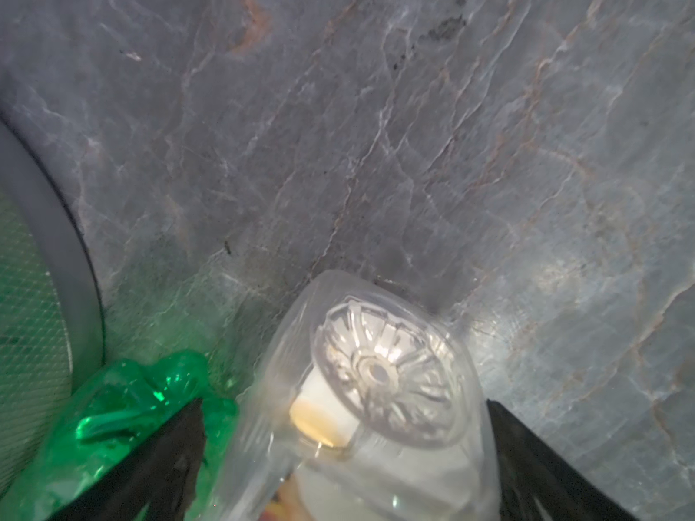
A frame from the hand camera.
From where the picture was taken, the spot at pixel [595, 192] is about 10.1 centimetres away.
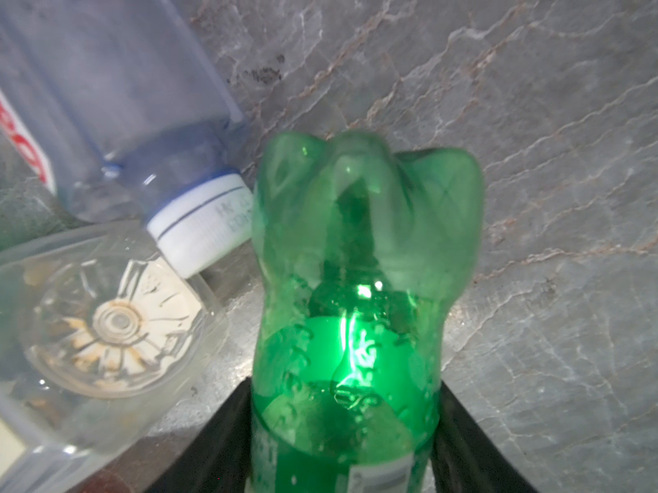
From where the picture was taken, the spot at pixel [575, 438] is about 12.6 centimetres away.
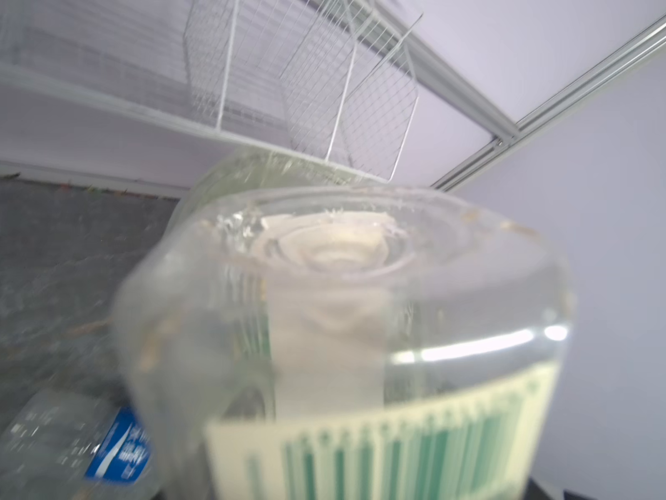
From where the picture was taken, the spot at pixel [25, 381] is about 32.2 centimetres away.
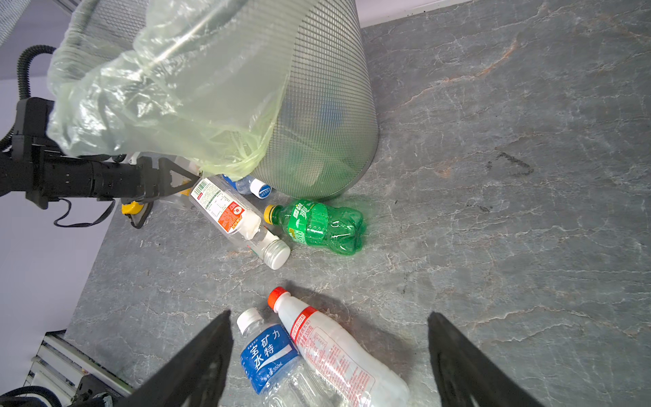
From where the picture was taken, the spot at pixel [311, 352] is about 26.6 centimetres away.
